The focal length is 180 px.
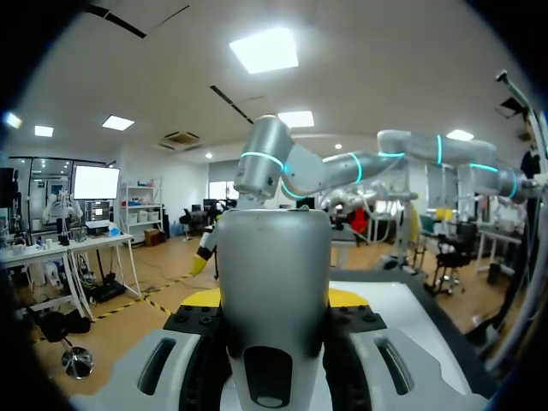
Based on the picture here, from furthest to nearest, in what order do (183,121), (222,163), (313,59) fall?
(222,163) → (183,121) → (313,59)

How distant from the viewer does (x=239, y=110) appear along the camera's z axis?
265.6 cm

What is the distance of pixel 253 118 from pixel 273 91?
94.7cm

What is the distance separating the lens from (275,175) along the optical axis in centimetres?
37.9

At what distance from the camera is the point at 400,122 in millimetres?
2550

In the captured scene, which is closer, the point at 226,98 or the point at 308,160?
the point at 308,160

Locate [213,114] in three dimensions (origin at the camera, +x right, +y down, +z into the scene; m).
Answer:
(-1.130, -1.708, 2.701)

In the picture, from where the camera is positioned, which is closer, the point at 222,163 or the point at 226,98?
the point at 226,98

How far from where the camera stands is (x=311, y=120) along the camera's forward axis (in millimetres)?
3045

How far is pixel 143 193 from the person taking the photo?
3.786 meters

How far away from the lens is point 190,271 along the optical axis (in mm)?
2443

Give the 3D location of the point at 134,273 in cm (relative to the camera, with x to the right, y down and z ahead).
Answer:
(-150.5, 64.3, 136.8)

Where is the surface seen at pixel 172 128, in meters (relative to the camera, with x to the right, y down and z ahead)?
(-2.166, -1.704, 2.978)

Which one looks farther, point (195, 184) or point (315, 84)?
point (195, 184)

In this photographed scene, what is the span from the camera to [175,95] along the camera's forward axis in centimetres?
189.1

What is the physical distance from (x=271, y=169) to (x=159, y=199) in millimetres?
5063

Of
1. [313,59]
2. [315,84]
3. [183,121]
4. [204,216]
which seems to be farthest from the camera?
[204,216]

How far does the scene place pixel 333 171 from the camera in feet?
1.437

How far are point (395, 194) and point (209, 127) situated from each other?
3429 millimetres

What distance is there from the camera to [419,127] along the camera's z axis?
2476 mm

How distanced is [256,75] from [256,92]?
38.2cm

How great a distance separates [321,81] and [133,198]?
4.681 meters

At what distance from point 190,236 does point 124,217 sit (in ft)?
6.788
